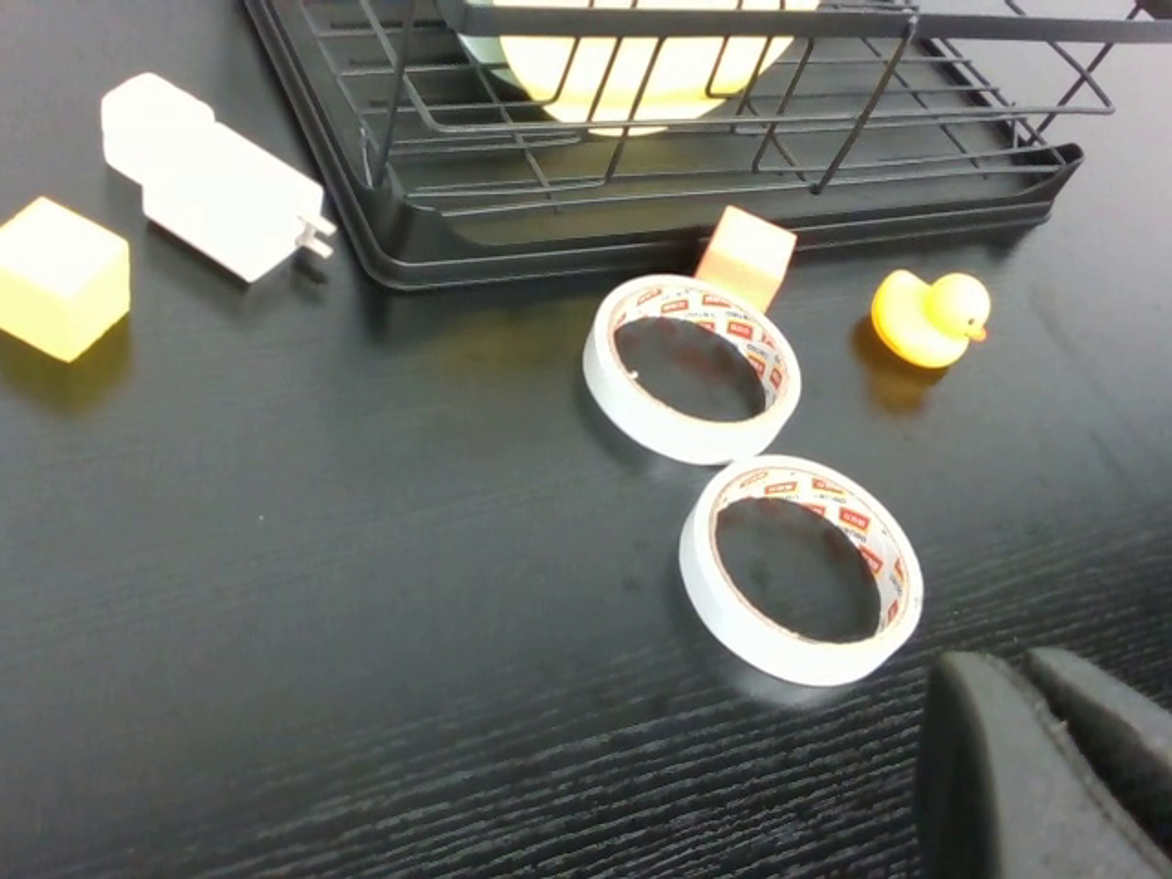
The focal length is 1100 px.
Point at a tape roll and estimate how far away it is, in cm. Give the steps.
Position in the image: (779, 651)
Opposite edges: (697, 503), (904, 641)
Size in pixels = √((904 - 697)² + (641 - 503)²) = 249 px
Physical size ≈ 9.2 cm
Depth = focal length × physical size / size in pixels = 1100 × 9.2 / 249 = 40.6 cm
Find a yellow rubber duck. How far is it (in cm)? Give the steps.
Position in the image: (929, 321)
Opposite edges: (871, 316), (985, 323)
Size in pixels = √((985 - 871)² + (323 - 316)²) = 114 px
Physical size ≈ 5.3 cm
Depth = focal length × physical size / size in pixels = 1100 × 5.3 / 114 = 51.1 cm
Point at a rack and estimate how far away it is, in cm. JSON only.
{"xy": [433, 165], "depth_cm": 52.5}
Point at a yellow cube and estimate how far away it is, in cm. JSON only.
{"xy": [63, 264], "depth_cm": 39.5}
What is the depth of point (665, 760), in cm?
37.2
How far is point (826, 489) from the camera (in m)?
0.45
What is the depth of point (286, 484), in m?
0.40
